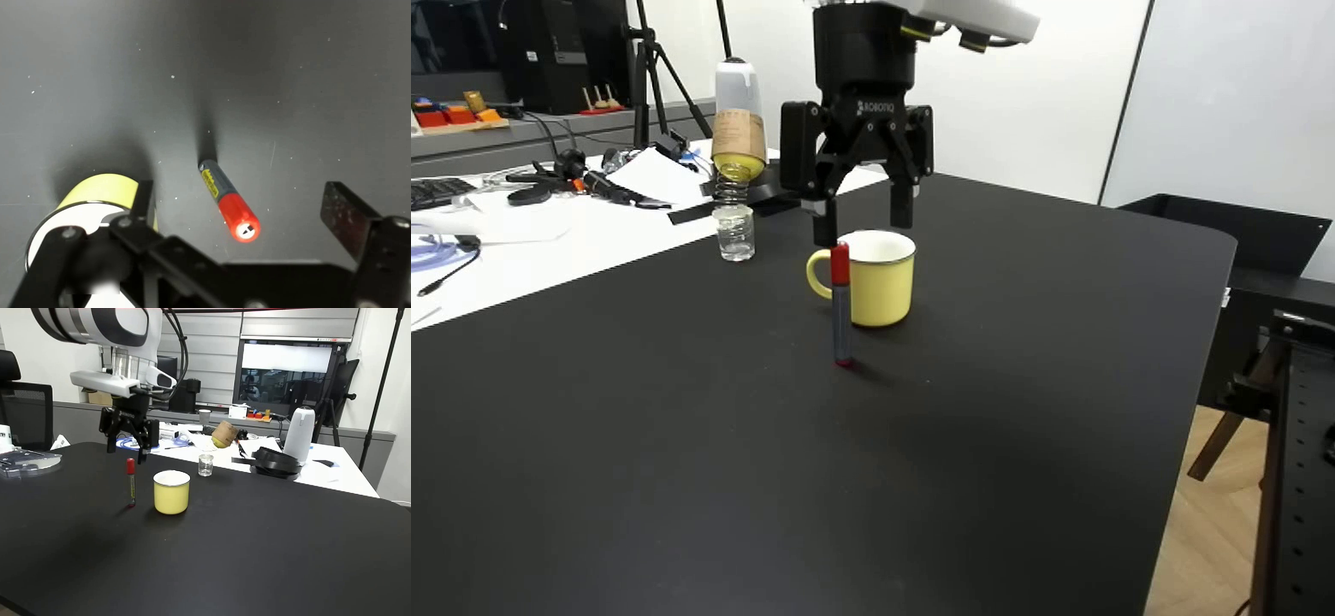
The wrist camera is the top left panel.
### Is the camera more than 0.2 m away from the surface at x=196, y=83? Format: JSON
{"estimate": true}

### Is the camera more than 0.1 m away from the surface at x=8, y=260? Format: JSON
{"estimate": true}

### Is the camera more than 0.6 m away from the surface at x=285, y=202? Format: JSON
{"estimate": false}

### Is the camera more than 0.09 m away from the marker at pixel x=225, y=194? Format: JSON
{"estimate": true}

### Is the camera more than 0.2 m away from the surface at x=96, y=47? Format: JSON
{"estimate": true}

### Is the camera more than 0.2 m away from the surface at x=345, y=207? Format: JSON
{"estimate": false}

